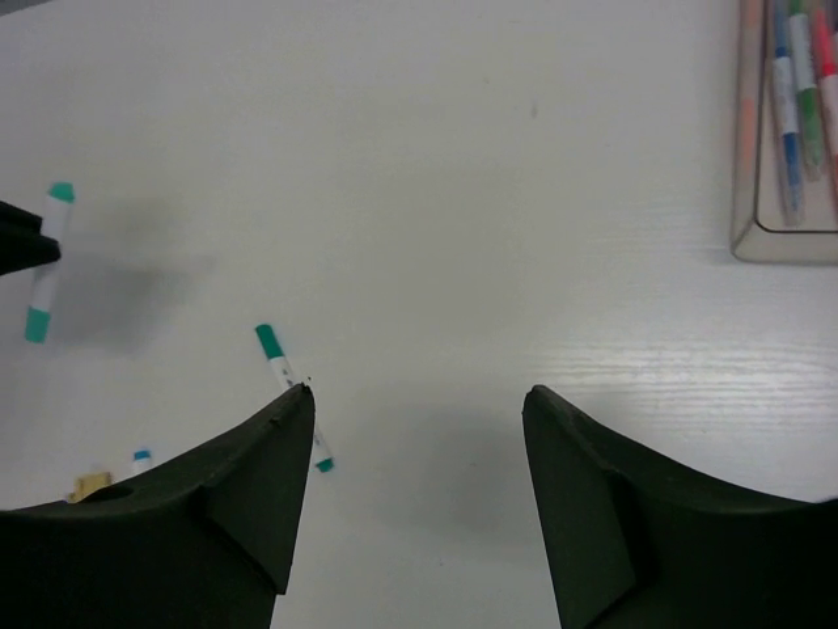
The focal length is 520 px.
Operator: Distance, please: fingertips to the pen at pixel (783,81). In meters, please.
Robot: around 0.313 m
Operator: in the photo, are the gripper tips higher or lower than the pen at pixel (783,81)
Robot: lower
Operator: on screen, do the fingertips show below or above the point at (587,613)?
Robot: above
